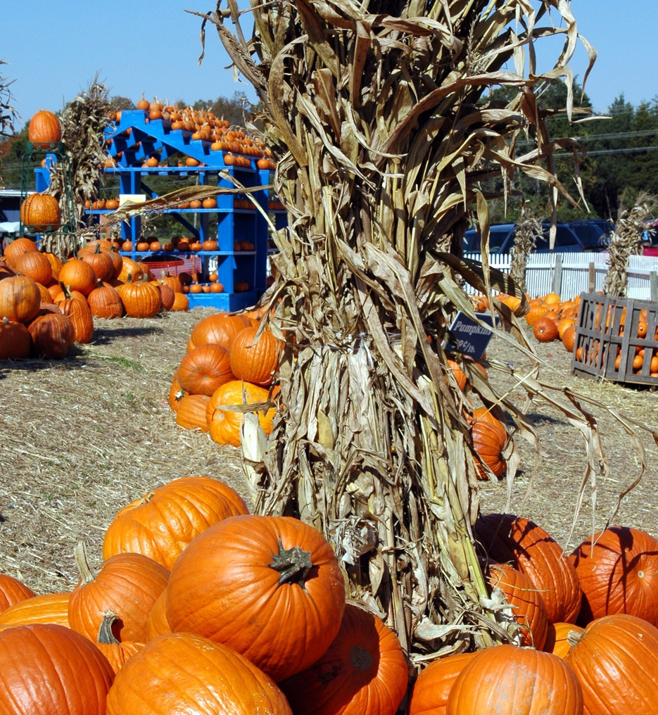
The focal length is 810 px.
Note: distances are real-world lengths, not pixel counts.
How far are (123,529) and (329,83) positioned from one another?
75.4 inches

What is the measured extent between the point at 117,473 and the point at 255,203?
3.87m

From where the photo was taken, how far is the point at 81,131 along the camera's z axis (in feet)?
56.2

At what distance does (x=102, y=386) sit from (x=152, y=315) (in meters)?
4.73

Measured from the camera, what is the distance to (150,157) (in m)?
17.3

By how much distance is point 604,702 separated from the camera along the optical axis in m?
2.44

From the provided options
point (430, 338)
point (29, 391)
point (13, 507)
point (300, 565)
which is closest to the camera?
point (300, 565)

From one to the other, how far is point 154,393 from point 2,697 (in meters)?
6.66

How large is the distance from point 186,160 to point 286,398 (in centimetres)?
1619

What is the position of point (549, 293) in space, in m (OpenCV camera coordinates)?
(5.44, -1.57, 20.16)

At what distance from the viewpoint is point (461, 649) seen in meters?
2.66

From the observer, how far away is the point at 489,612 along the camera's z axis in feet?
8.81

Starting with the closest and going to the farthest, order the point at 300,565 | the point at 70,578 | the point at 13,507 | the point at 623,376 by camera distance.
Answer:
the point at 300,565, the point at 70,578, the point at 13,507, the point at 623,376

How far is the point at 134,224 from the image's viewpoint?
17050 mm

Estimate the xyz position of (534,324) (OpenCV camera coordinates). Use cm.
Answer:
(411, -67, 1635)

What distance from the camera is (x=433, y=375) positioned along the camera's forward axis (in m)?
2.68

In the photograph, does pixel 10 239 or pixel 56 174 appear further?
pixel 10 239

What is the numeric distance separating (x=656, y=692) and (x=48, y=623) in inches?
71.3

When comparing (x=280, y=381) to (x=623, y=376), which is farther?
(x=623, y=376)

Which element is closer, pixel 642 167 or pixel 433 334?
pixel 433 334

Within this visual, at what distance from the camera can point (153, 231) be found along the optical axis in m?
29.2

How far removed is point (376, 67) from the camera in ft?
8.69

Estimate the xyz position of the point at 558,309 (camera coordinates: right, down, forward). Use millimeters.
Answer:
(4725, -978, 16866)
